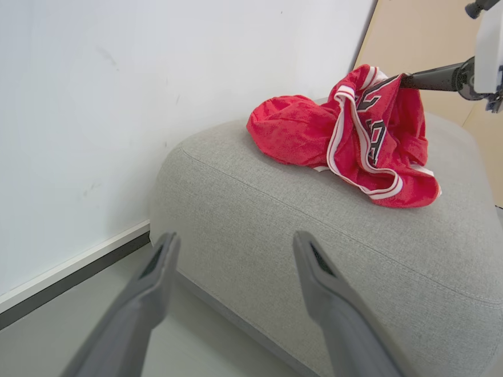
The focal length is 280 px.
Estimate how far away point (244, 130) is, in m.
0.507
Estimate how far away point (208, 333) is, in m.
0.532
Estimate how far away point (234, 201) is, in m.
0.419
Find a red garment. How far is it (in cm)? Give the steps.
Location: (354, 136)
Edges: (336, 174), (380, 71)
Size in the image = √((380 − 336)² + (174 − 71)²) = 112 px
True size ≈ 14.5 cm
Distance = focal length × true size ÷ size in the image = 280 × 14.5 ÷ 112 = 36.2 cm
